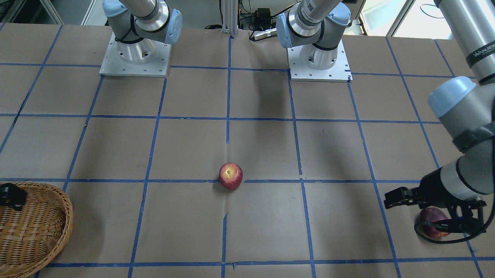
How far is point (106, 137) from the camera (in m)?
0.91
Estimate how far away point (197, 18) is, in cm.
228.6
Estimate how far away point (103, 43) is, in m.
1.14
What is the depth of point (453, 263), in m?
0.77
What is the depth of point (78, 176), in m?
0.84
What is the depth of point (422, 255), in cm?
76.9
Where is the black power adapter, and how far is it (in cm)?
(262, 17), 222.0 cm
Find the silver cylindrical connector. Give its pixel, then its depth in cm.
(270, 32), 117.4 cm
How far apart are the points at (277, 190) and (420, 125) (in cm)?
60.5
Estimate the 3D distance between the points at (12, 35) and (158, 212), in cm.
102.7
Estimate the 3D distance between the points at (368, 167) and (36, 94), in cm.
121.0
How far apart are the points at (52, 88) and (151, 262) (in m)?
0.75
